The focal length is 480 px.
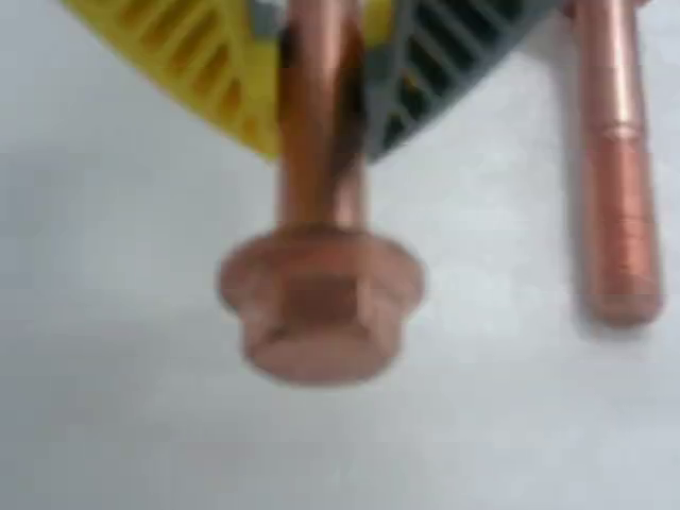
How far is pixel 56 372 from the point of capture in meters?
0.173

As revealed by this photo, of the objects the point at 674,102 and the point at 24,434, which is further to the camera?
the point at 24,434

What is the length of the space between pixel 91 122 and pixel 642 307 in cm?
16.7

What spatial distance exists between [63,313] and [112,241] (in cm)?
3.5

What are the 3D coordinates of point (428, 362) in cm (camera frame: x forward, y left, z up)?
(16.8, -3.5, -4.0)

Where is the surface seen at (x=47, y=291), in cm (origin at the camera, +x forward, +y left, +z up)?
(15.6, 9.0, -1.4)

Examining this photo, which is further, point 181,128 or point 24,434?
point 24,434

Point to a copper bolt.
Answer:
[320, 288]

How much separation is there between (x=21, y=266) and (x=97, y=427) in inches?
2.89

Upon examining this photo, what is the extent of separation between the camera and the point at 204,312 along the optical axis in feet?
0.522

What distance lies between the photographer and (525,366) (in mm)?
168

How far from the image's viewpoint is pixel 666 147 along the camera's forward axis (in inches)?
5.48

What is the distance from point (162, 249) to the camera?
147 millimetres

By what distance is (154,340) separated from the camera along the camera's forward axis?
165 millimetres

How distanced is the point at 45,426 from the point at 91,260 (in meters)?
0.084

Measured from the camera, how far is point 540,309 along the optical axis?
156mm

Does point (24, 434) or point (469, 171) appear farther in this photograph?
point (24, 434)

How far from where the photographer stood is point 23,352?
0.168 metres
